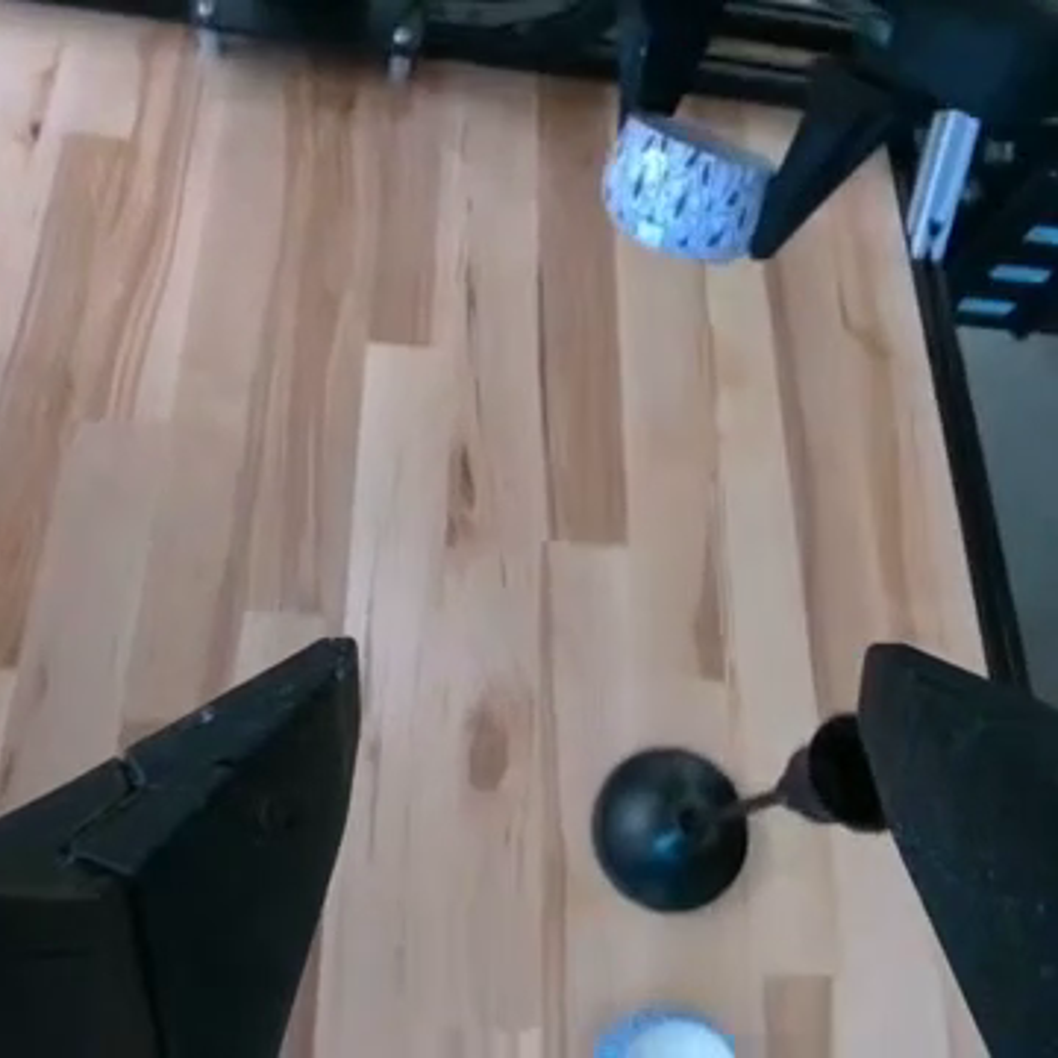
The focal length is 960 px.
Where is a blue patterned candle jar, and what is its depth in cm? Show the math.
Position in the image: (683, 186)
Endpoints: (610, 167), (755, 215)
Size in the image = √((755 - 610)² + (215 - 167)²) = 153 px
Real size ≈ 5.3 cm
Distance from the camera = focal length · real size / size in the image = 960 · 5.3 / 153 = 33.3 cm
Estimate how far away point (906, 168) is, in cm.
61.1
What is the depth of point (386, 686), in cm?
42.1
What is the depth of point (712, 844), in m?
0.397
